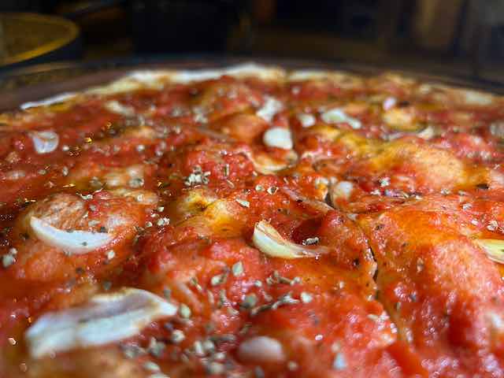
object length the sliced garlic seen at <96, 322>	0.025 m
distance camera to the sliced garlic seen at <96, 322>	0.125 m
